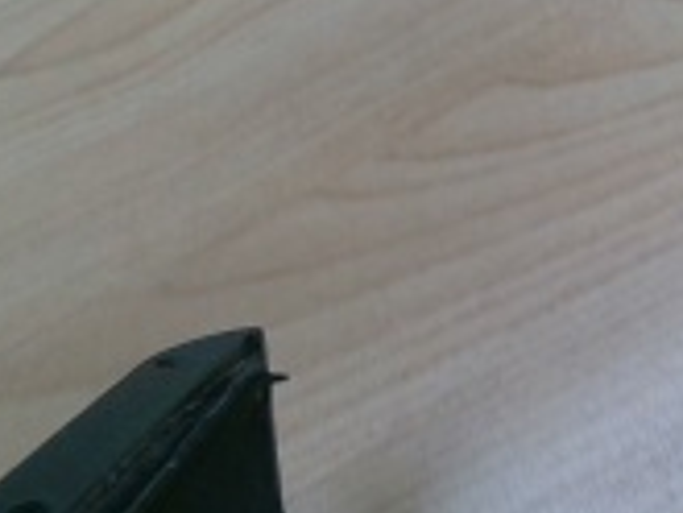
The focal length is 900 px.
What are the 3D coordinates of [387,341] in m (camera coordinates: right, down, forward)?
(0.007, 0.012, 0.133)

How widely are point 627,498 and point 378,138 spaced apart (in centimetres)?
7.0

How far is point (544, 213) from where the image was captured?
13.5 centimetres

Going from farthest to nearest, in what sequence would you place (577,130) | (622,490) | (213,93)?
1. (213,93)
2. (577,130)
3. (622,490)

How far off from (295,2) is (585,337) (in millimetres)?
81

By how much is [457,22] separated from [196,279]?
0.197ft

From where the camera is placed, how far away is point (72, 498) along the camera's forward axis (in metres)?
0.07

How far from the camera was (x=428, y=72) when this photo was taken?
0.15 metres

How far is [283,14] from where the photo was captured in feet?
0.54

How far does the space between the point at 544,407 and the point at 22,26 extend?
0.12 metres

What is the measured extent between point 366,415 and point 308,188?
1.55 inches

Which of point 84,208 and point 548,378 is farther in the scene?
point 84,208

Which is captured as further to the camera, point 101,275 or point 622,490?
point 101,275

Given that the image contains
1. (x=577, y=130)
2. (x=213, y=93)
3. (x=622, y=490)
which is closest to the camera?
(x=622, y=490)

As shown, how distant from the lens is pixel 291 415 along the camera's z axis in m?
0.13

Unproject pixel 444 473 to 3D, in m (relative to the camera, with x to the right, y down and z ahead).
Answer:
(0.014, 0.030, 0.122)

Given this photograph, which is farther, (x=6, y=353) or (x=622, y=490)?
(x=6, y=353)

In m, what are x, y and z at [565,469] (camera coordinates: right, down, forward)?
(0.030, 0.029, 0.117)

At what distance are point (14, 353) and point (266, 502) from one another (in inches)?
2.75

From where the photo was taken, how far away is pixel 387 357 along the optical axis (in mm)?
132

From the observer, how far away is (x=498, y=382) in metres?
0.12

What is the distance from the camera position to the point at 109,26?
0.17m

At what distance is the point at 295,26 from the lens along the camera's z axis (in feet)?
0.54
